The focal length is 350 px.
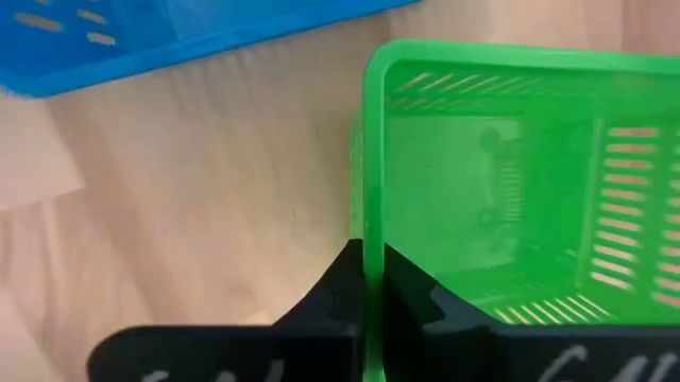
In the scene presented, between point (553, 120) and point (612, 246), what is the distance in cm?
7.0

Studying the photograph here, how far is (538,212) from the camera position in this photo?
0.172 meters

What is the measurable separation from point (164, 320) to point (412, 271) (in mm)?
123

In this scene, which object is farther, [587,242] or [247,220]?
[587,242]

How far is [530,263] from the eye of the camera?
177 millimetres

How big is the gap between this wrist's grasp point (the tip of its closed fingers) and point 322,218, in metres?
0.049

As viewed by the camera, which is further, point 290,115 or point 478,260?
point 478,260

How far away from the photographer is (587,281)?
0.177 metres

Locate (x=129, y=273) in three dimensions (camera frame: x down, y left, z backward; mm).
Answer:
(34, 89, -144)

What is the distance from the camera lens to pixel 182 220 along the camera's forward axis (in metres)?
0.144

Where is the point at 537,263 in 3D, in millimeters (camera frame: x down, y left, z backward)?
(37, -102, -177)

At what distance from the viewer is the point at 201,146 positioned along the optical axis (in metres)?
0.139

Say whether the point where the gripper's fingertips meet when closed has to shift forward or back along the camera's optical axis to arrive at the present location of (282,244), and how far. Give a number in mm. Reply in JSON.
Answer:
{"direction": "forward", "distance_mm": 44}

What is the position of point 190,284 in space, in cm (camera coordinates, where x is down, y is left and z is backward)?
(4.0, 6.5, -15.0)

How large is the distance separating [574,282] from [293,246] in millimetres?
147

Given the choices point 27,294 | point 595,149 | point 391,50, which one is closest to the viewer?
point 391,50

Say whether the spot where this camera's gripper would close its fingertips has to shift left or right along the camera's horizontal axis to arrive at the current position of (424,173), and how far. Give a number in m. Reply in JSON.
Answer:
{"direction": "right", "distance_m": 0.028}

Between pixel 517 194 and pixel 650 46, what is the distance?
0.308 ft

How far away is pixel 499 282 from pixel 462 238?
3.3cm

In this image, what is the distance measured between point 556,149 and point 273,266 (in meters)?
0.146

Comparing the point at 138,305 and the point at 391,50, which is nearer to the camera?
the point at 391,50

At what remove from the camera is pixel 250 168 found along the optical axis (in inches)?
5.67

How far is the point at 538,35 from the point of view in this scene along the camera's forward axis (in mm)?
153

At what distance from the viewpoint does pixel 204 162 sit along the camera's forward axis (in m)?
0.141

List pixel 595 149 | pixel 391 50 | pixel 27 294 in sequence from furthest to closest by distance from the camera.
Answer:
1. pixel 595 149
2. pixel 27 294
3. pixel 391 50

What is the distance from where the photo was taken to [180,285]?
0.489 feet

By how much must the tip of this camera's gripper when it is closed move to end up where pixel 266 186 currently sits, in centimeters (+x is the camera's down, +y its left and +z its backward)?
(-2.1, 4.2, -3.8)
